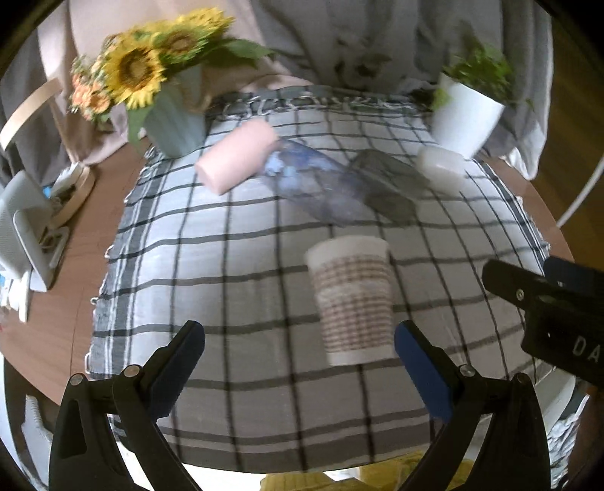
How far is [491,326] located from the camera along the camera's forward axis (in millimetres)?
189

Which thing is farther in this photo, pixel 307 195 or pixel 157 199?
pixel 157 199

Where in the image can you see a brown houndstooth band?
(353, 298)

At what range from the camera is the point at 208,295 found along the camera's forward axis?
223mm

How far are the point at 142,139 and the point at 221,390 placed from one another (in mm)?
591

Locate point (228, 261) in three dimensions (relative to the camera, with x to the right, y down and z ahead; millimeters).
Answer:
(-76, 6, 243)

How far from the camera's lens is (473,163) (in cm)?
34.8

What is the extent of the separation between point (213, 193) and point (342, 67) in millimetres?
391

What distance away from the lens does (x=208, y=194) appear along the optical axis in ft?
0.974

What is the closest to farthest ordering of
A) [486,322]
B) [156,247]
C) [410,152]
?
[486,322], [156,247], [410,152]

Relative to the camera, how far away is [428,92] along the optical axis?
1.299ft

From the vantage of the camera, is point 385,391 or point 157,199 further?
point 157,199

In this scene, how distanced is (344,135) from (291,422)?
0.426 m

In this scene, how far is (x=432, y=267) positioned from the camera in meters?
0.233

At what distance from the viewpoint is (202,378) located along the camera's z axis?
180 millimetres

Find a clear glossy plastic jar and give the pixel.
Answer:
(313,189)

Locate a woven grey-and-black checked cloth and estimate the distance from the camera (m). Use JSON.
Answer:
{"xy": [234, 264], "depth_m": 0.240}

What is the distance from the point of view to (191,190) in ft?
1.000

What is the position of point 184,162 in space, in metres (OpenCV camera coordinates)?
(-0.200, -0.163, 0.346)

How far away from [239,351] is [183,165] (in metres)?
0.317
